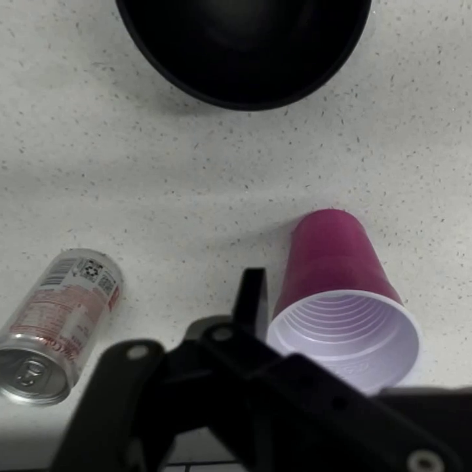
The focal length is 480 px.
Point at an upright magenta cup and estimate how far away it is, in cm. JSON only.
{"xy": [334, 263], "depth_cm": 28.1}
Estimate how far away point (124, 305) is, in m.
0.403
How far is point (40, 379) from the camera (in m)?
0.298
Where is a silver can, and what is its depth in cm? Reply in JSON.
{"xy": [55, 324], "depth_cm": 30.4}
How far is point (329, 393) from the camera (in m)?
0.086
